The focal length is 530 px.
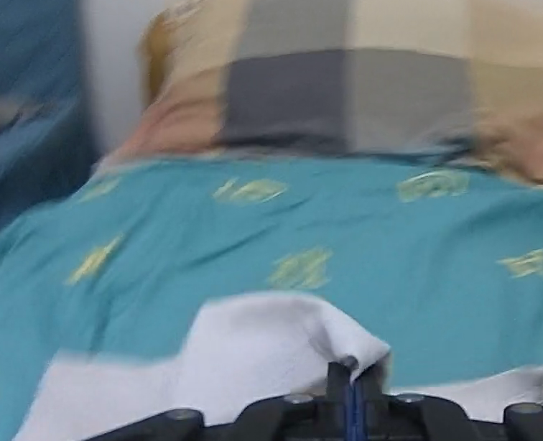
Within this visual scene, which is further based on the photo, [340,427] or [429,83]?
[429,83]

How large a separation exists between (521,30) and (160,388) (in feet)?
2.437

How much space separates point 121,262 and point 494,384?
1.033 ft

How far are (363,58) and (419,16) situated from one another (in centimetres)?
13.0

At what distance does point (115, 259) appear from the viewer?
455 millimetres

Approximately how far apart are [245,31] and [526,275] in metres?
0.555

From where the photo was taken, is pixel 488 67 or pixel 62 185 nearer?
pixel 488 67

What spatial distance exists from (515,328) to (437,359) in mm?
70

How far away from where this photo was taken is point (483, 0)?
764 mm

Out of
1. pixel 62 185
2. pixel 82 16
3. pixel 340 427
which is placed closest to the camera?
pixel 340 427

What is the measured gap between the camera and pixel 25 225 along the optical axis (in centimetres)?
54.4

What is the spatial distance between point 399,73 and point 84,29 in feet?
2.329

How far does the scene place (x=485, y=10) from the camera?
0.750 meters

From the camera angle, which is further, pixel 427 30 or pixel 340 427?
pixel 427 30

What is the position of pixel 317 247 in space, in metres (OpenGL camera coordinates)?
(0.039, -0.023, -0.458)

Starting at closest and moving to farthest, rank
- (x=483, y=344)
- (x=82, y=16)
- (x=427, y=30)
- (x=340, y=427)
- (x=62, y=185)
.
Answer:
1. (x=340, y=427)
2. (x=483, y=344)
3. (x=427, y=30)
4. (x=62, y=185)
5. (x=82, y=16)

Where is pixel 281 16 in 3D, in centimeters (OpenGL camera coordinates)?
(0.8, 31.0, -77.4)

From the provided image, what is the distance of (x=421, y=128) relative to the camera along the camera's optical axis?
65.3cm

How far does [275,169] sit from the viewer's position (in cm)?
62.2

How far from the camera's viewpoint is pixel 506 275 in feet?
1.323

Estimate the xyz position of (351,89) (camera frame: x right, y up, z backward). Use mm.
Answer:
(103, 174, -689)

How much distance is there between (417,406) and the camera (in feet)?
0.297

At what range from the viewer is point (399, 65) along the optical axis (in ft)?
2.301
